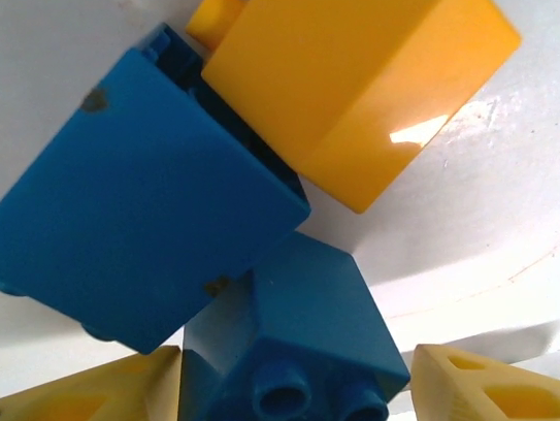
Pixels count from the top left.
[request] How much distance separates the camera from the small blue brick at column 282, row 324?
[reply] Close to 6.3cm.
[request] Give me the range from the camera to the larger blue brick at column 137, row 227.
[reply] Depth: 5.5cm.
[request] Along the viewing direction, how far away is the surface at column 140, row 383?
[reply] Roughly 7.3cm.
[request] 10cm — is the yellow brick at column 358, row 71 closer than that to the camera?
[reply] yes
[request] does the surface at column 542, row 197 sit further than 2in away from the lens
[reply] yes
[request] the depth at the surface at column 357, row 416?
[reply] Roughly 6.8cm.
